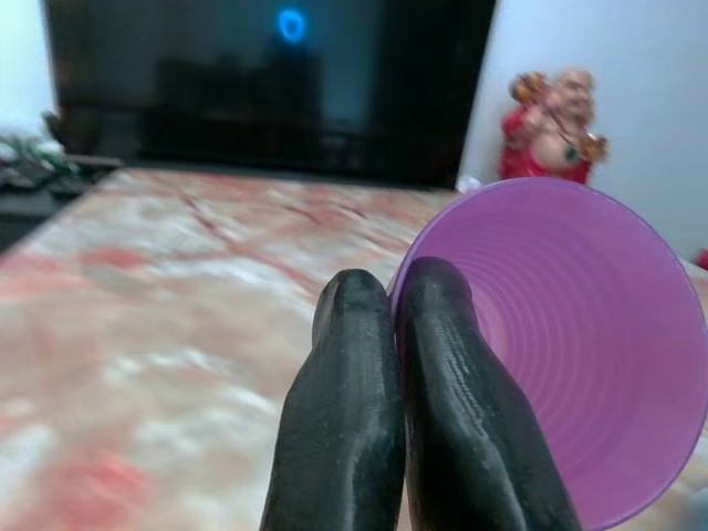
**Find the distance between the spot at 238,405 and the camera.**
28.5 cm

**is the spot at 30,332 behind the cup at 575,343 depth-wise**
Yes

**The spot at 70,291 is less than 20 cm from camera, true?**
No

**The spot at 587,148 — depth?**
134.6 cm

